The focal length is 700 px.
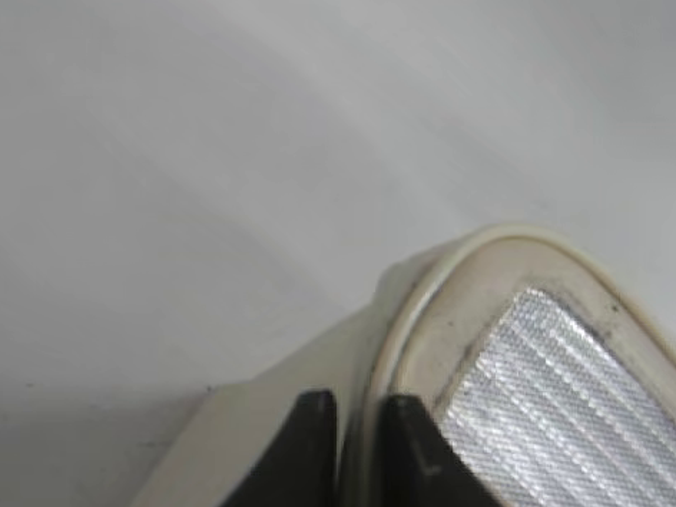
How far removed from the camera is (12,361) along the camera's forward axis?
210mm

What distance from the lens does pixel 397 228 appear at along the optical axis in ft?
0.94

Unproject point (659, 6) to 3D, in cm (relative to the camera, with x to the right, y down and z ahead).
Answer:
(18.6, -14.3, 40.6)

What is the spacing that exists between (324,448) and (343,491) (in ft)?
0.05

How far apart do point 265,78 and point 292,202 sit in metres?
0.05

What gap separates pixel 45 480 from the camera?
20.8 centimetres

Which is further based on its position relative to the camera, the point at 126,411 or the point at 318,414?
the point at 126,411

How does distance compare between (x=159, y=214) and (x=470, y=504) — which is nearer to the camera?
(x=470, y=504)

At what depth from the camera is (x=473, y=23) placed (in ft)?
1.09

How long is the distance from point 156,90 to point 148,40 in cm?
1.9

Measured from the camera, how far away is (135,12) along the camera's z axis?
252 millimetres

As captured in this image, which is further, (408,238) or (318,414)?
(408,238)

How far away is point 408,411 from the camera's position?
105 millimetres

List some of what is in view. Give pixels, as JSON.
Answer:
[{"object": "mesh panel", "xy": [599, 457]}]

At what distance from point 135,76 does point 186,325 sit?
8.9 centimetres

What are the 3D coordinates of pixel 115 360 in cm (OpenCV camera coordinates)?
(-7.1, 3.4, 22.5)

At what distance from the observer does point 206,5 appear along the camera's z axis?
26.7cm

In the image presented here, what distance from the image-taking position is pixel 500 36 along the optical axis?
1.116 feet
